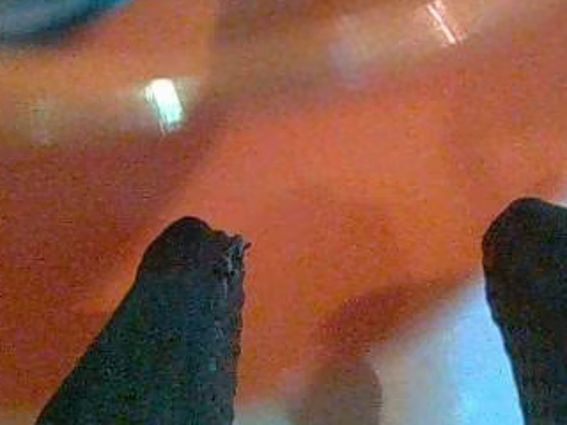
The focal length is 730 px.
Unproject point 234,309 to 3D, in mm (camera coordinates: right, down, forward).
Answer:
(-6, 12, 92)

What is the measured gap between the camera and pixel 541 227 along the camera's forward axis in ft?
0.30

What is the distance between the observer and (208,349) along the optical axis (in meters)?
0.07

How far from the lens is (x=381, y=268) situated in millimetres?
125

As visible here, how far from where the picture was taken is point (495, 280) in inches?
3.87

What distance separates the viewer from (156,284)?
0.08 metres

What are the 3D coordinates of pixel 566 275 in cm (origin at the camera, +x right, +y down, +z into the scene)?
(3.2, 0.7, 8.0)

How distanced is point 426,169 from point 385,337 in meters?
0.03

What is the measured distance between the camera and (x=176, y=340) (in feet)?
0.24

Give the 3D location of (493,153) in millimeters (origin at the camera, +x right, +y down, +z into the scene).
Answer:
(40, -11, 134)

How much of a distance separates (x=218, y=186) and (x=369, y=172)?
28 mm

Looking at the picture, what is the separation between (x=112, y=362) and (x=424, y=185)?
0.08 m

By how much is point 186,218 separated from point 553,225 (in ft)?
0.16

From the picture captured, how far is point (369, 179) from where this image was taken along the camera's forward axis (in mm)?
132

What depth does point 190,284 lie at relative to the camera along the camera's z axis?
0.08 meters

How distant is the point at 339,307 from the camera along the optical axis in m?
0.12
